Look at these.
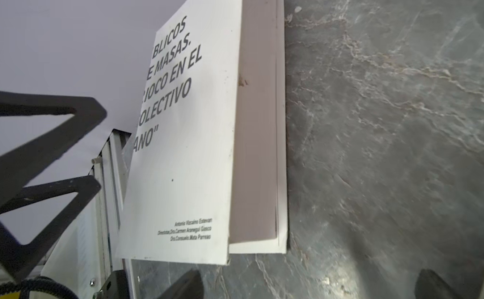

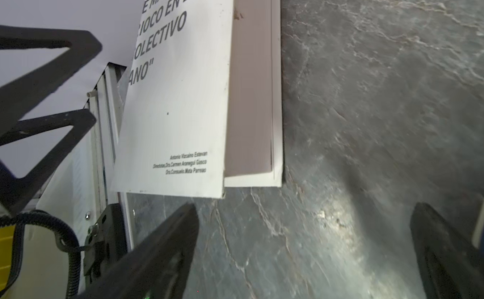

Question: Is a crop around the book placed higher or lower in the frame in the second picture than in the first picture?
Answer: Higher

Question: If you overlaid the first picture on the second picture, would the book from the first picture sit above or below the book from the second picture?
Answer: Below

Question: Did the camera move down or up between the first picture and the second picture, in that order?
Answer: Down

